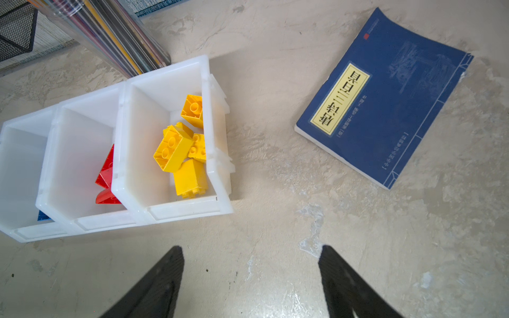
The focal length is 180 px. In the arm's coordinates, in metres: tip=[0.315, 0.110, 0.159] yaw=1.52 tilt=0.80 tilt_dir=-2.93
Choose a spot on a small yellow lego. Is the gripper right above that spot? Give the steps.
Small yellow lego: at (189, 177)
Where the gripper would land: (279, 232)
Error right in the image ≈ -0.111 m
Error up in the image ≈ 0.066 m
Image right, in the arm's axes = (cos(yaw), sin(yaw)) = (cos(1.52), sin(1.52)) = (0.051, 0.999)
Image up, in the arm's axes = (-sin(yaw), cos(yaw)) = (-0.999, 0.051)
Move = error right · image right + error up · image up = -0.111 · (0.051, 0.999) + 0.066 · (-0.999, 0.051) = (-0.072, -0.108) m
New position = tip + move = (0.315, 0.110) + (-0.072, -0.108) = (0.243, 0.002) m
Length of the move = √((-0.072)² + (-0.108)²) = 0.130 m
Lined up (within 0.02 m)? 0.130 ≥ 0.02, so no
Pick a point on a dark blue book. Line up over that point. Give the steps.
Dark blue book: at (370, 114)
Where the gripper would land: (279, 232)
Error right in the image ≈ 0.121 m
Error up in the image ≈ 0.131 m
Image right, in the arm's axes = (cos(yaw), sin(yaw)) = (cos(1.52), sin(1.52)) = (0.051, 0.999)
Image up, in the arm's axes = (-sin(yaw), cos(yaw)) = (-0.999, 0.051)
Move = error right · image right + error up · image up = 0.121 · (0.051, 0.999) + 0.131 · (-0.999, 0.051) = (-0.125, 0.128) m
New position = tip + move = (0.315, 0.110) + (-0.125, 0.128) = (0.190, 0.238) m
Length of the move = √((-0.125)² + 0.128²) = 0.179 m
Lined up before moving (within 0.02 m)? 0.179 ≥ 0.02, so no
